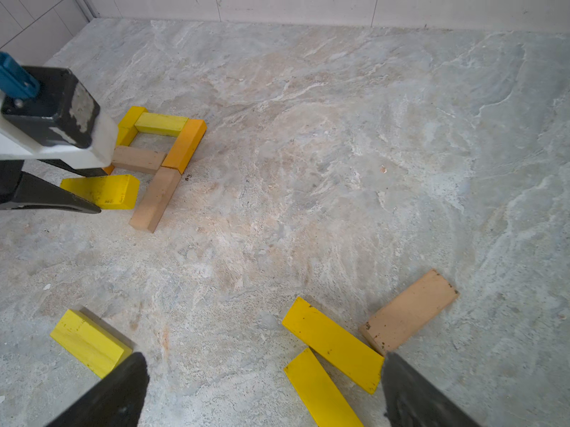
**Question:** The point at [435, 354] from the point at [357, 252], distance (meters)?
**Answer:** About 0.106 m, straight-line.

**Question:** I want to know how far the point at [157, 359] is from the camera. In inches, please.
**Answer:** Depth: 8.9 in.

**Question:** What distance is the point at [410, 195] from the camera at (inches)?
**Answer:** Approximately 11.9 in.

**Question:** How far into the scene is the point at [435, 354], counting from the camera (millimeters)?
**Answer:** Looks like 223 mm.

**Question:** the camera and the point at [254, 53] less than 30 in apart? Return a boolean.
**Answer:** true

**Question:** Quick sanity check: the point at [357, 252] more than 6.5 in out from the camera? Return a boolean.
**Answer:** true

